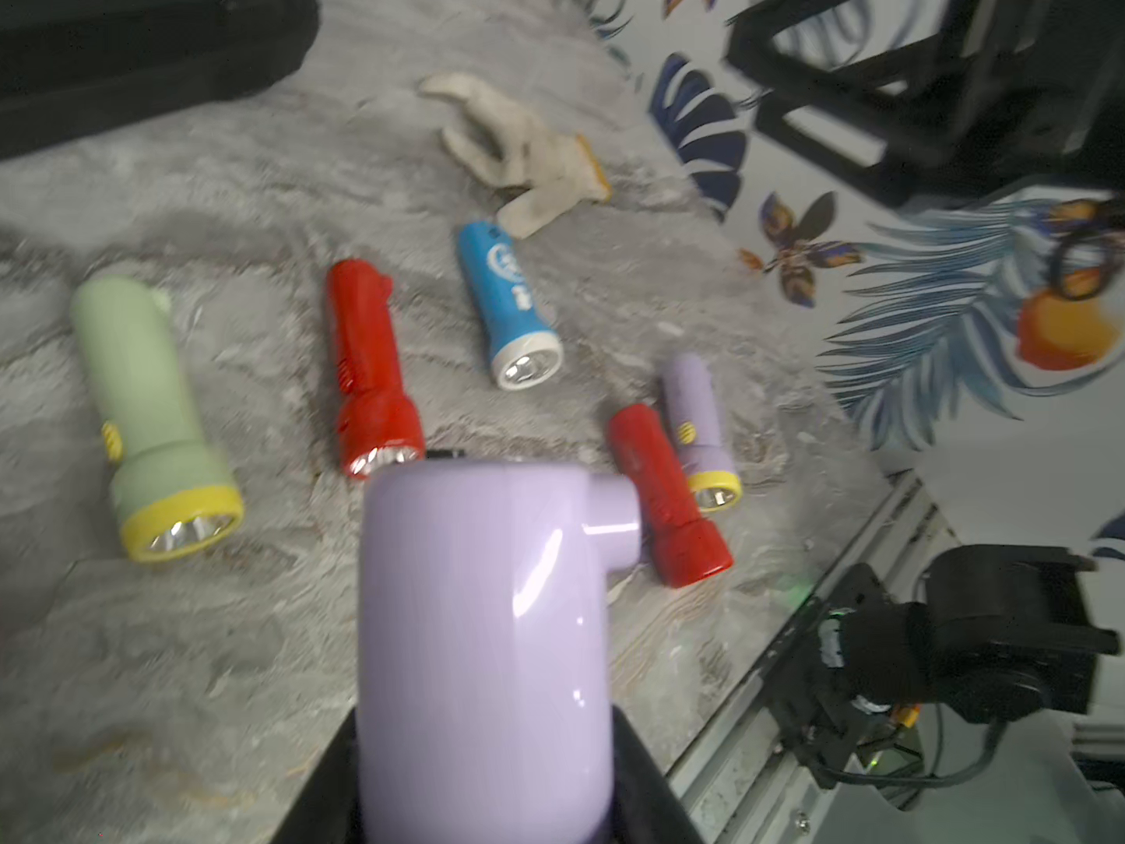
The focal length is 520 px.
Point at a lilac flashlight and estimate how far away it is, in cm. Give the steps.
Location: (696, 430)
Opposite edges: (675, 355), (720, 509)
Apparent span = √((720 - 675)² + (509 - 355)²) = 160 px
True span ≈ 12.1 cm
Depth = focal length · true span / apparent span = 520 · 12.1 / 160 = 39.3 cm
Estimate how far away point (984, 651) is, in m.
0.302
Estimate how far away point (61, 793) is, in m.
0.191
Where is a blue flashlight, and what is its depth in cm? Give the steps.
Location: (525, 342)
Opposite edges: (488, 221), (534, 385)
Apparent span = √((534 - 488)² + (385 - 221)²) = 170 px
True span ≈ 11.7 cm
Depth = focal length · true span / apparent span = 520 · 11.7 / 170 = 35.8 cm
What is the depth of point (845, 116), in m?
0.182
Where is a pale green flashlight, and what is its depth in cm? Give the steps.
Location: (177, 501)
Opposite edges: (121, 276), (190, 553)
Apparent span = √((190 - 121)² + (553 - 276)²) = 285 px
True span ≈ 12.3 cm
Depth = focal length · true span / apparent span = 520 · 12.3 / 285 = 22.4 cm
